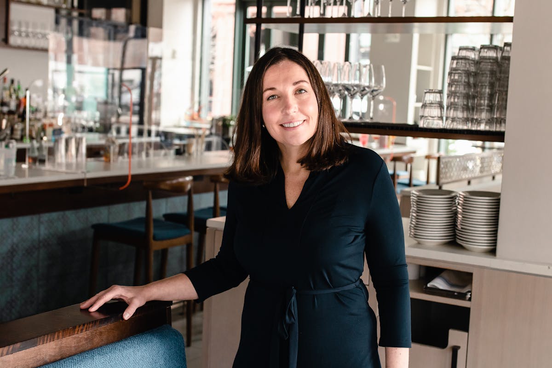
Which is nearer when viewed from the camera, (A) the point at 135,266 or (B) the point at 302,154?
(B) the point at 302,154

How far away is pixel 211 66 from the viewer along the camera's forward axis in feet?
31.4

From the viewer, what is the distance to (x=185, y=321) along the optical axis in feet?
14.2

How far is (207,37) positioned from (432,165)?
3.77 metres

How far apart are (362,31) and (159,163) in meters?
2.38

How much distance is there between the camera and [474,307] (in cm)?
230

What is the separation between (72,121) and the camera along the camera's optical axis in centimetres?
662

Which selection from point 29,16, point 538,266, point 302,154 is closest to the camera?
point 302,154

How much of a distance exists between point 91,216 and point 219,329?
1.92 meters

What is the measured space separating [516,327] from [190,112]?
6504 millimetres

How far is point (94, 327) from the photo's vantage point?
1270 millimetres

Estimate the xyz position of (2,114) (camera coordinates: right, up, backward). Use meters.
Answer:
(-2.61, 0.67, -6.32)

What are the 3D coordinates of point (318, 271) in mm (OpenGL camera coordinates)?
(97, -201, -1524)

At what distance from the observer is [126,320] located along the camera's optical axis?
1342 millimetres

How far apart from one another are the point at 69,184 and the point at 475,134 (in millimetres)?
2536

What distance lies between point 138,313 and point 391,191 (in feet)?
2.10

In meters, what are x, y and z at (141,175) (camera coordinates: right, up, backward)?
(-0.93, 0.06, -4.57)

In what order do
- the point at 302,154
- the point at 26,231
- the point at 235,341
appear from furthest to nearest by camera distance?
1. the point at 26,231
2. the point at 235,341
3. the point at 302,154

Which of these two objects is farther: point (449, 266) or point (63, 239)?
point (63, 239)

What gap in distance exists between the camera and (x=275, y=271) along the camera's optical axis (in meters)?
1.55

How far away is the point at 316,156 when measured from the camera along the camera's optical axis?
1609 millimetres

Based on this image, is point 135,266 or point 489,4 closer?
point 135,266

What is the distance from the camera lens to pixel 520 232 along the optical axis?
7.57ft
